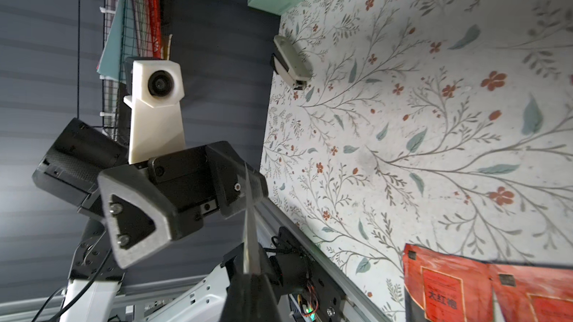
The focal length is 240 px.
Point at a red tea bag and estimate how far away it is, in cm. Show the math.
Location: (448, 297)
Endpoints: (406, 310), (493, 304)
Size in pixels = sqrt((493 - 406)^2 + (310 - 304)^2) = 87 px
True size: about 8.3 cm
Distance from the camera = focal length * true size / size in pixels = 240 * 8.3 / 87 = 22.9 cm
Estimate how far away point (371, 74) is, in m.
0.34
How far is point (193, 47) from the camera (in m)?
0.58
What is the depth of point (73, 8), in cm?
48.0
